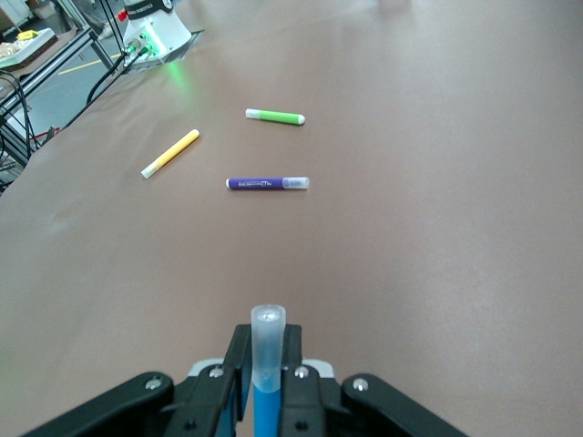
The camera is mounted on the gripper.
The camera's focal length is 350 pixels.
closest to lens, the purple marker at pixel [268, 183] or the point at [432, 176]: the point at [432, 176]
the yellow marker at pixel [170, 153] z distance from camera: 651 millimetres
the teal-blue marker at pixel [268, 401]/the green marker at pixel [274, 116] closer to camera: the teal-blue marker
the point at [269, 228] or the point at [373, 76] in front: the point at [269, 228]
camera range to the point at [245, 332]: 150 millimetres
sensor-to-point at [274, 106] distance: 662 millimetres
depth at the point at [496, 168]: 411 millimetres
